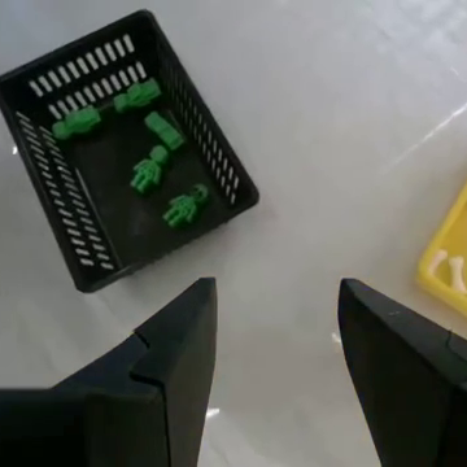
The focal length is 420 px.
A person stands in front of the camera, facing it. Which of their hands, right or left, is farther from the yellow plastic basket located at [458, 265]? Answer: Right.
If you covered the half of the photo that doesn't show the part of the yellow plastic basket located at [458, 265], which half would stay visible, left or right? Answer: Right.
